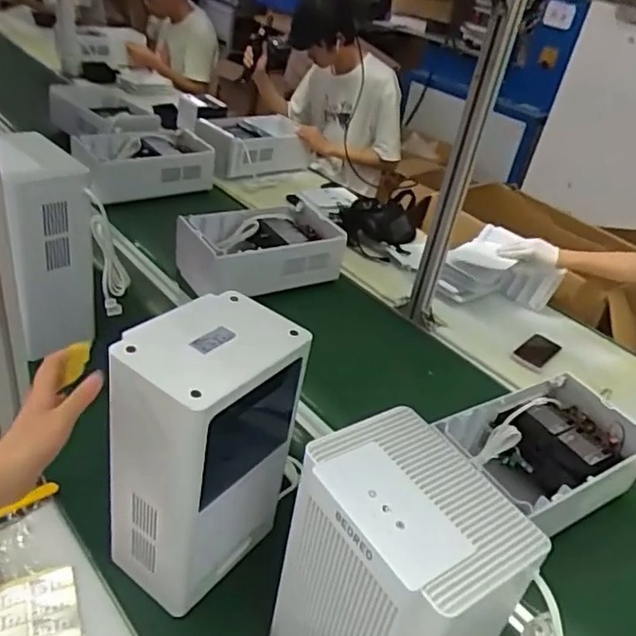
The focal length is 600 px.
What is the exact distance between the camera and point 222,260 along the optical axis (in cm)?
136.5

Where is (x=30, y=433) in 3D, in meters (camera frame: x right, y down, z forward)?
(-0.247, 0.099, 0.512)

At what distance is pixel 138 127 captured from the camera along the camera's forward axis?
1857 millimetres

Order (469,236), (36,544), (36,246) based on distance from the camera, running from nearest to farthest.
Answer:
(36,544) < (36,246) < (469,236)

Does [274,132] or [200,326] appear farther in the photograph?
[274,132]

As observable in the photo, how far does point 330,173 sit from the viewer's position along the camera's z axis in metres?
2.15

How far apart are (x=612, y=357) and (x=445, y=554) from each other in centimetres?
109.7

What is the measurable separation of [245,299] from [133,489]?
10.02 inches

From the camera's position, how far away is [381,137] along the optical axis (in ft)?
6.61

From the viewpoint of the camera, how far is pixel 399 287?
150.5 centimetres

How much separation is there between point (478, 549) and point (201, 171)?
1502 mm

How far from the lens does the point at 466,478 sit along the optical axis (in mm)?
554

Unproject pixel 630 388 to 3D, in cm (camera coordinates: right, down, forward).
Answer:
(69.6, 15.8, 132.9)

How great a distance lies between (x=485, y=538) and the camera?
1.616 feet

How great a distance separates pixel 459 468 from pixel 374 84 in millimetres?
1682

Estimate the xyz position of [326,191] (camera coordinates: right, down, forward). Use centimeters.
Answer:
(2.7, -38.6, 182.6)

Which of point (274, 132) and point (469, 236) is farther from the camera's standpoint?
point (274, 132)

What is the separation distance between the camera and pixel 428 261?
1388 millimetres

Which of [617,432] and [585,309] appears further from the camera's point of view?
[585,309]

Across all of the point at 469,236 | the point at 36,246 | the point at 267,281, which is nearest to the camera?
the point at 36,246

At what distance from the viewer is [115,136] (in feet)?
5.73

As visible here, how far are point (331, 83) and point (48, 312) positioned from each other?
1450 millimetres

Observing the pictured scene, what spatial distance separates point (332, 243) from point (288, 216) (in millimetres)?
183
